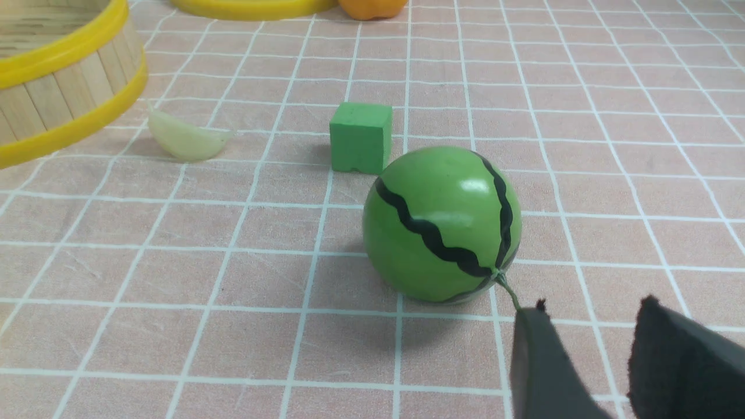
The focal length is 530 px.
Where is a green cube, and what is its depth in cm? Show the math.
Pixel: (361, 137)
Opposite edges: (358, 171), (363, 103)
Size in the image = √((363 - 358)² + (171 - 103)²) = 68 px
Real size ≈ 4.4 cm
Distance from the camera = focal length · real size / size in the image = 530 · 4.4 / 68 = 34.3 cm
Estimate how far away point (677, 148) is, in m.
0.374
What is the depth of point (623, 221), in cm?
31.9
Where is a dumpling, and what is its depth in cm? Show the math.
Pixel: (186, 139)
Opposite edges: (178, 159), (189, 124)
Size in the image = √((189 - 178)² + (159 - 124)²) = 37 px
Real size ≈ 2.5 cm
Distance from the camera = focal length · real size / size in the image = 530 · 2.5 / 37 = 35.8 cm
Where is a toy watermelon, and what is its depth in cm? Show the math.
Pixel: (442, 223)
Opposite edges: (363, 230), (520, 218)
Size in the image = √((520 - 363)² + (230 - 218)²) = 157 px
Real size ≈ 7.2 cm
Distance from the camera = focal length · real size / size in the image = 530 · 7.2 / 157 = 24.3 cm
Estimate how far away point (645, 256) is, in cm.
29.8
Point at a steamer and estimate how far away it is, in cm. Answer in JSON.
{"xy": [59, 53], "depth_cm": 34.0}
